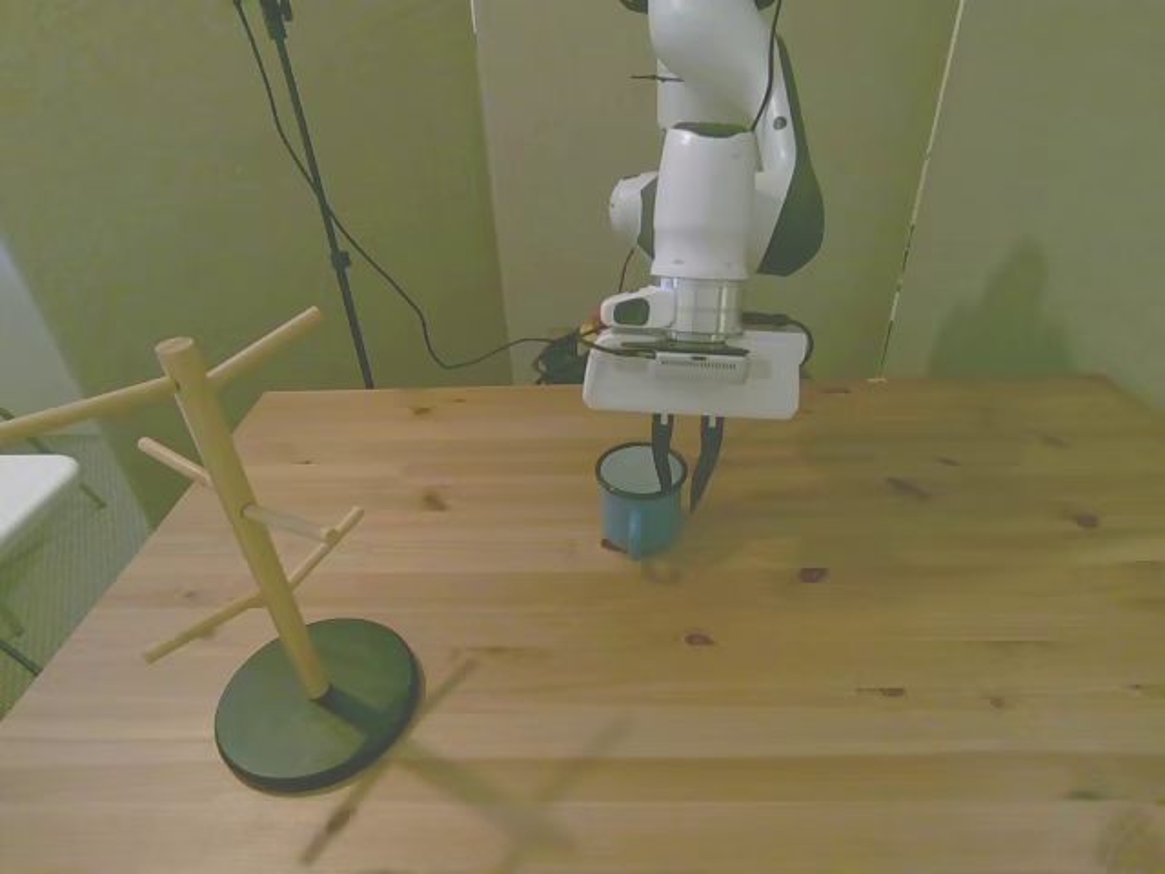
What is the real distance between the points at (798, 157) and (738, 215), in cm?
15.3
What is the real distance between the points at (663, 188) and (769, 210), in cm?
12.0
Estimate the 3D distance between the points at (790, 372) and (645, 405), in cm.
13.3
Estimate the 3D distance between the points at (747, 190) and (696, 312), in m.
0.107
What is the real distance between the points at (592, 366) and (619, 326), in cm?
4.6
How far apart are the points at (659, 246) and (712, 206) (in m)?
0.060
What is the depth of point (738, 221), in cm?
59.4
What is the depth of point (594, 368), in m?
0.649
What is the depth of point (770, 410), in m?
0.652
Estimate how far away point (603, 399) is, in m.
0.660
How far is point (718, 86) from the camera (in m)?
0.755
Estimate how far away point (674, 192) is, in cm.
59.5
